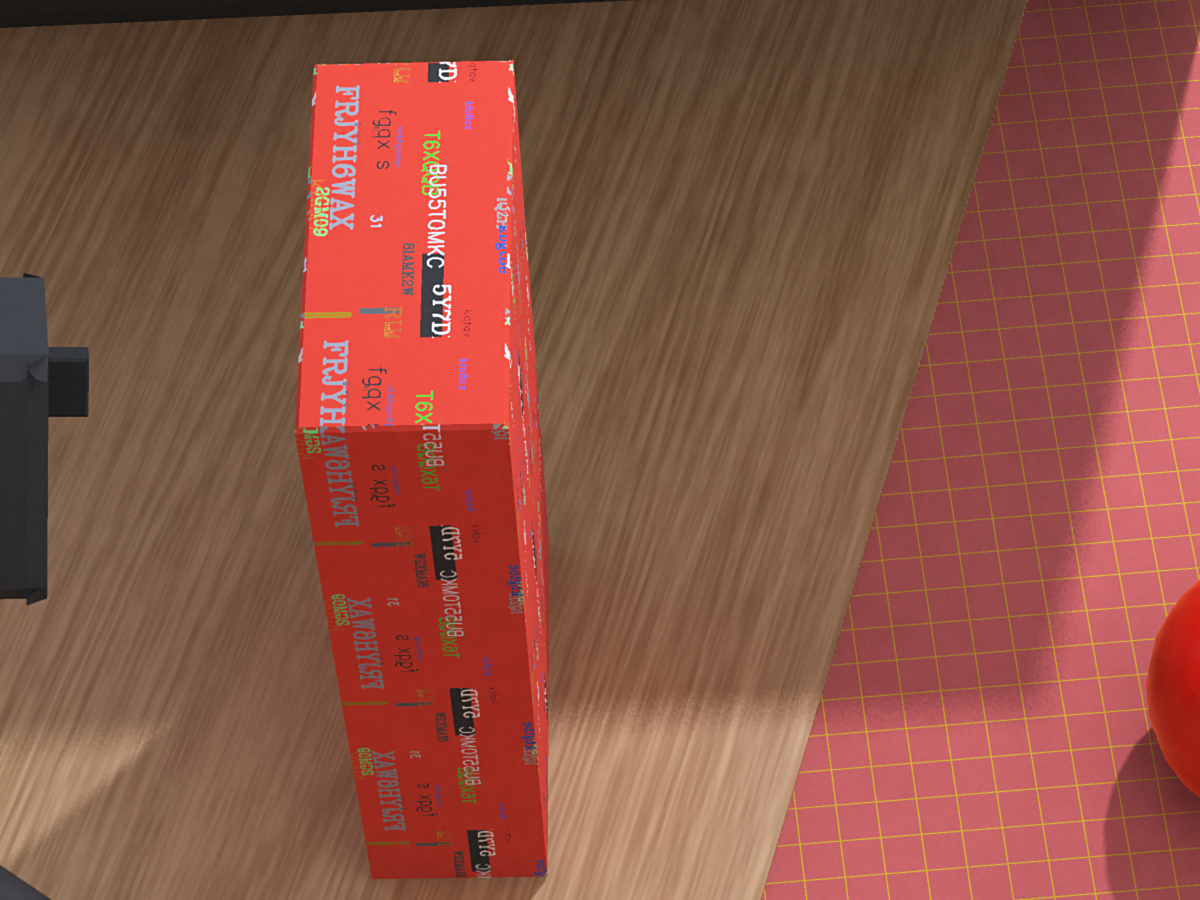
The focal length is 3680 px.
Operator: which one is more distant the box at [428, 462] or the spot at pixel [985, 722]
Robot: the spot at pixel [985, 722]
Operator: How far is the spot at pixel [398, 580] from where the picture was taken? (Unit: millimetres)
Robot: The spot at pixel [398, 580] sits about 703 mm away.
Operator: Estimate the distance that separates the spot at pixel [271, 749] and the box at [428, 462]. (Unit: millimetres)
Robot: Approximately 174 mm.
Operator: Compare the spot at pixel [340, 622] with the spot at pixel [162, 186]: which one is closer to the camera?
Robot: The closer one is the spot at pixel [340, 622].
